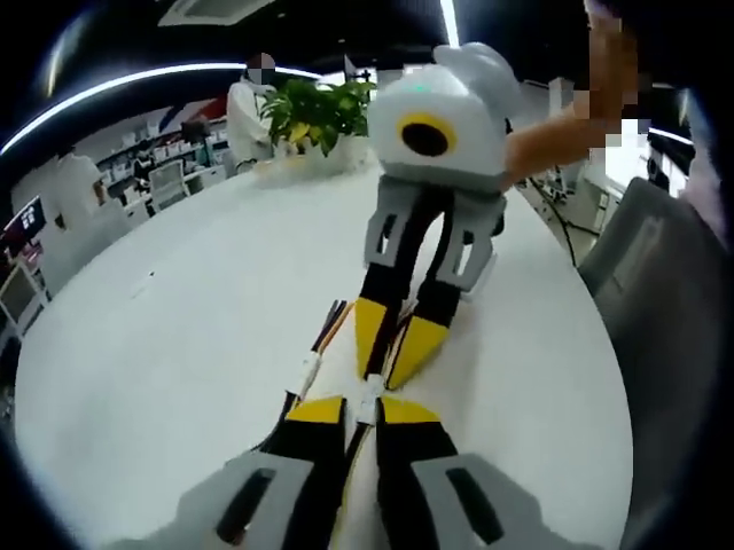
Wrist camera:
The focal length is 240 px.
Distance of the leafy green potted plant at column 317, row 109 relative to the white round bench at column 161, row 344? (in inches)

25.2 inches

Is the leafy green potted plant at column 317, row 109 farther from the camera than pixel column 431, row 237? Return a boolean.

true

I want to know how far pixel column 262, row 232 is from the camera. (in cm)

35.6 centimetres

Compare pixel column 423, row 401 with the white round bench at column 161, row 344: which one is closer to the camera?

pixel column 423, row 401

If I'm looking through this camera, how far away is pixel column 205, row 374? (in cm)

14.9 centimetres

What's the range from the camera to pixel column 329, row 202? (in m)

0.449 metres

